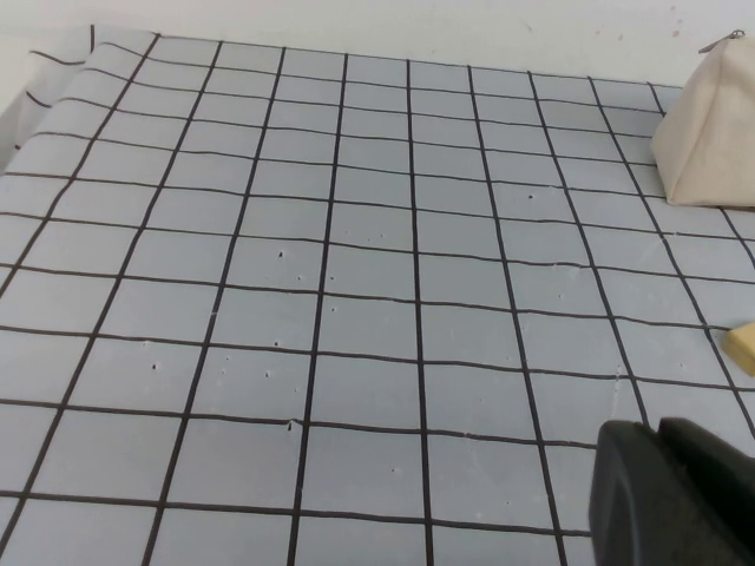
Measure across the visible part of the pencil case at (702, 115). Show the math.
Physical size ≈ 8.6 cm
Endpoints: (702, 61), (702, 205)
Size in the image = 205 − 61 = 144 px
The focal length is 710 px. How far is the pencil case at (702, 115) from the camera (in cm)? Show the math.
Depth = focal length × physical size ÷ size in the image = 710 × 8.6 ÷ 144 = 42.4 cm
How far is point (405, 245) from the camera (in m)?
0.394
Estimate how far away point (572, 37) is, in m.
0.569
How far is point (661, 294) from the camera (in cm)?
38.2
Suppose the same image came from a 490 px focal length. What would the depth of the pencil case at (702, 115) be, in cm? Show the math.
Depth = focal length × physical size ÷ size in the image = 490 × 8.6 ÷ 144 = 29.3 cm
